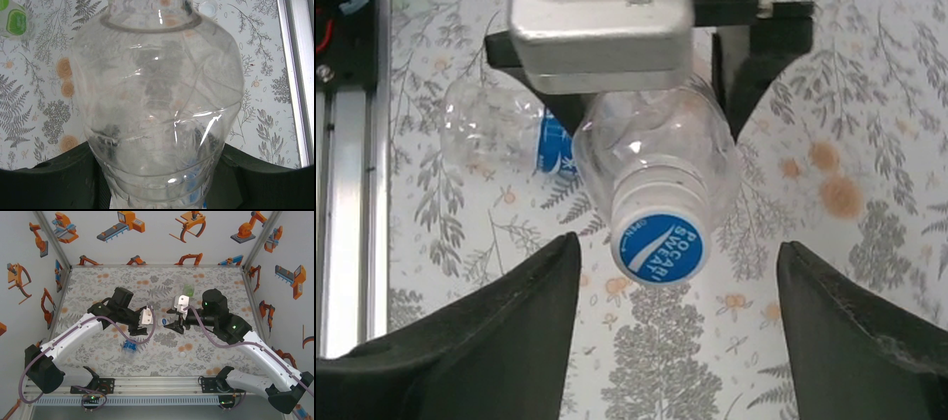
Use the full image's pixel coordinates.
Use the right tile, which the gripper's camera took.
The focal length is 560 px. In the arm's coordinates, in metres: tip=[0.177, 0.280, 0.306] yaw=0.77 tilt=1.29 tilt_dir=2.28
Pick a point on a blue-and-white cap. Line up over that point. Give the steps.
Blue-and-white cap: at (659, 245)
Going straight down, the gripper lands at: (667, 267)
Error right in the image ≈ -0.003 m
Error up in the image ≈ 0.006 m
Image right, in the arm's axes = (cos(yaw), sin(yaw)) = (cos(0.77), sin(0.77)) = (0.718, 0.696)
Image up, in the arm's axes = (-sin(yaw), cos(yaw)) = (-0.696, 0.718)
Move = error right · image right + error up · image up = -0.003 · (0.718, 0.696) + 0.006 · (-0.696, 0.718) = (-0.006, 0.002) m
Target = tip + move = (0.177, 0.280) + (-0.006, 0.002) = (0.171, 0.282) m
Length of the move = √((-0.006)² + 0.002²) = 0.006 m
Lined up to begin with (within 0.02 m)? 0.006 < 0.02, so yes
